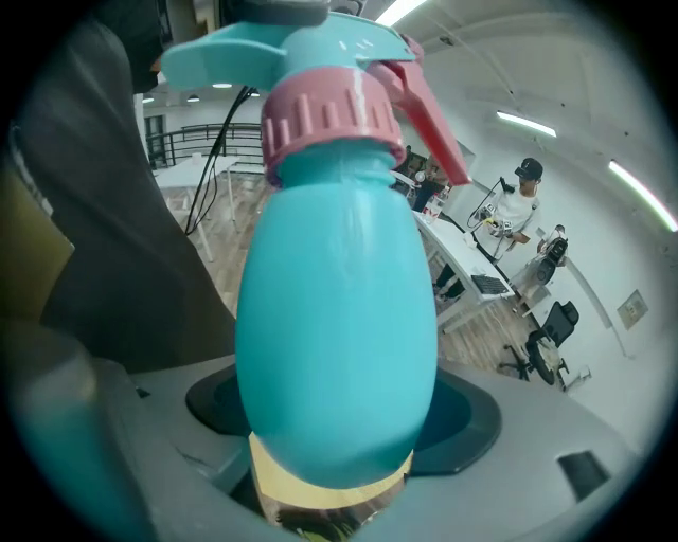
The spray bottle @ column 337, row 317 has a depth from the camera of 7.7 cm.
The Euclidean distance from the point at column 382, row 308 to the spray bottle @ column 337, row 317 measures 2.3 cm.
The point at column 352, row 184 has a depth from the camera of 9.4 cm.
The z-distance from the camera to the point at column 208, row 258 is 146.2 cm.
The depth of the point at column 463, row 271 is 86.4 cm.
